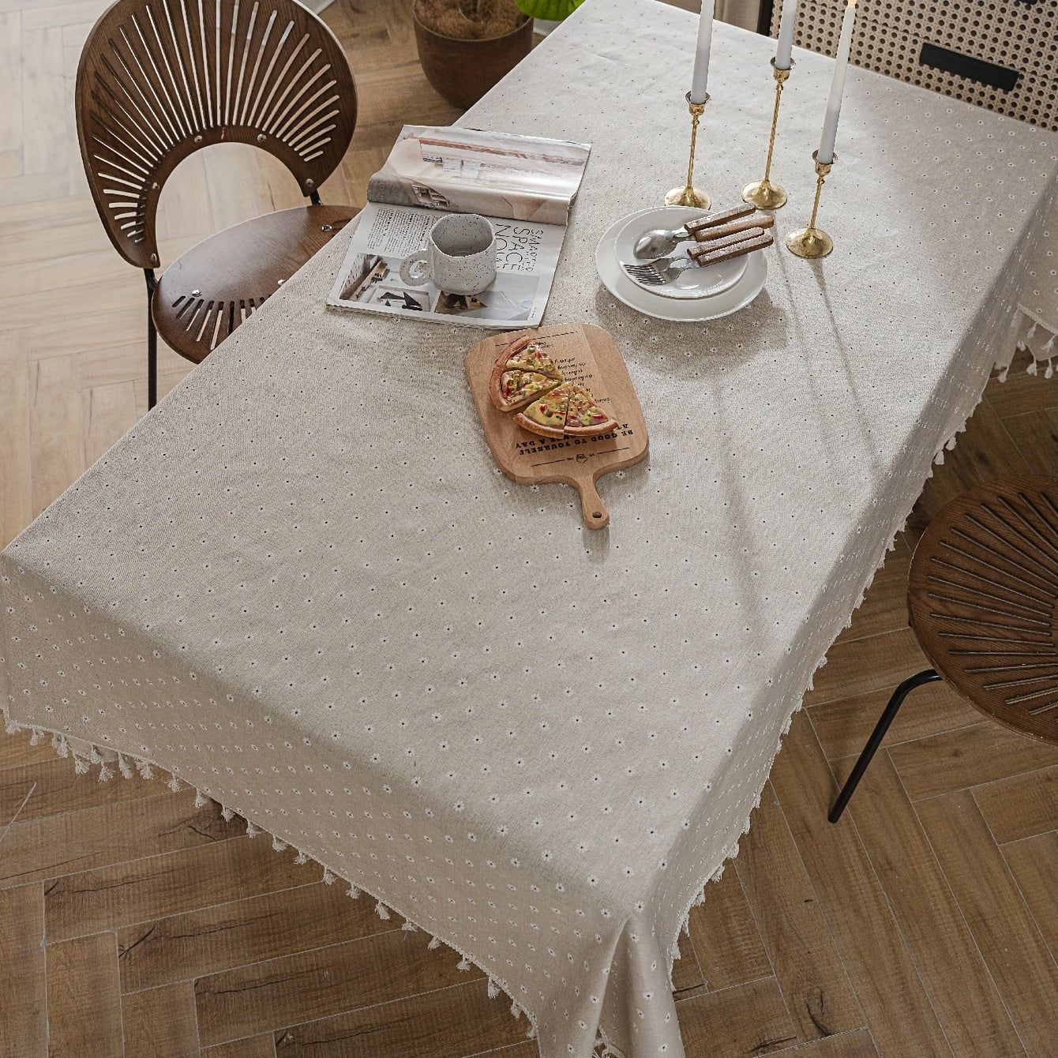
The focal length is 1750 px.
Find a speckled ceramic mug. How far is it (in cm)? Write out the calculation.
Position in the image: (455, 256)
Endpoints: (404, 280), (495, 236)
Size in the image = sqrt((495 - 404)^2 + (280 - 236)^2) = 101 px
Real size: about 13.3 cm
Distance from the camera = focal length * real size / size in the image = 1750 * 13.3 / 101 = 230.4 cm
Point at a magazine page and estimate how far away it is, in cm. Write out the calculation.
Position in the image: (426, 299)
Endpoints: (342, 266), (553, 276)
Size in the image = sqrt((553 - 342)^2 + (276 - 266)^2) = 211 px
Real size: about 28.0 cm
Distance from the camera = focal length * real size / size in the image = 1750 * 28.0 / 211 = 232.2 cm
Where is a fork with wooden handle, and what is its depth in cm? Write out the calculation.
Position in the image: (694, 253)
Endpoints: (632, 277), (769, 233)
Size in the image = sqrt((769 - 632)^2 + (277 - 233)^2) = 144 px
Real size: about 18.9 cm
Distance from the camera = focal length * real size / size in the image = 1750 * 18.9 / 144 = 229.7 cm
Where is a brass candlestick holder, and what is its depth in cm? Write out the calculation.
Position in the image: (765, 185)
Endpoints: (763, 208), (774, 61)
Size in the image = sqrt((774 - 763)^2 + (208 - 61)^2) = 147 px
Real size: about 20.3 cm
Distance from the camera = focal length * real size / size in the image = 1750 * 20.3 / 147 = 241.7 cm
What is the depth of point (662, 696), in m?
1.919
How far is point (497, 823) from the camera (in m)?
1.836
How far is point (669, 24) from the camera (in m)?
2.675
